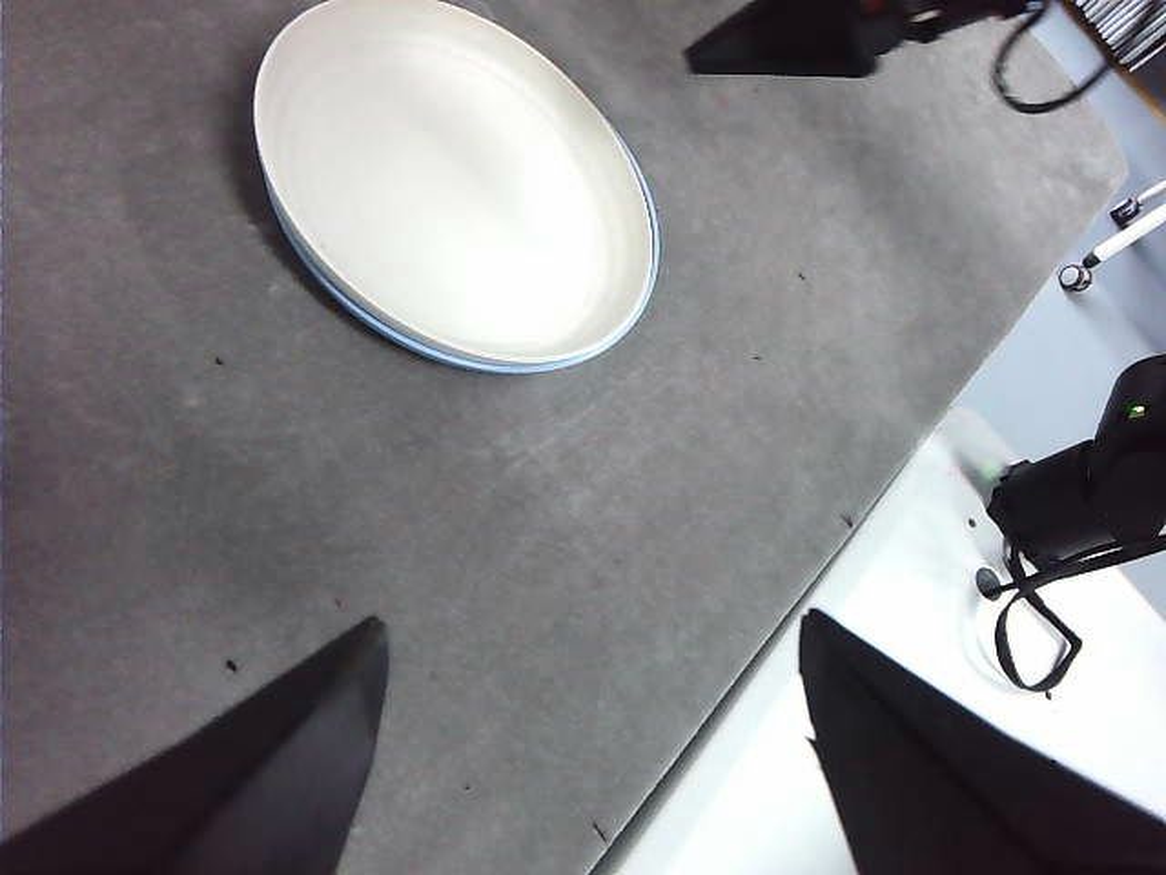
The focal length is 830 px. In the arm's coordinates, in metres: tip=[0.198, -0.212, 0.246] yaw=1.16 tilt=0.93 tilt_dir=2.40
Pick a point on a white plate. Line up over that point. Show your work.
White plate: at (454, 174)
Spot straight below the gripper: (357, 792)
Offset right in the image: about 0.008 m
Offset up in the image: about 0.297 m
Image right, in the arm's axes = (cos(yaw), sin(yaw)) = (cos(1.16), sin(1.16)) = (0.399, 0.917)
Image up, in the arm's axes = (-sin(yaw), cos(yaw)) = (-0.917, 0.399)
Move = offset right * image right + offset up * image up = 0.008 * (0.399, 0.917) + 0.297 * (-0.917, 0.399) = (-0.269, 0.126) m
Goal = tip + move = (0.198, -0.212) + (-0.269, 0.126) = (-0.071, -0.086) m
Distance to move = sqrt((-0.269)^2 + 0.126^2) = 0.297 m
Lined up before moving (within 0.02 m)? 0.297 >= 0.02, so no
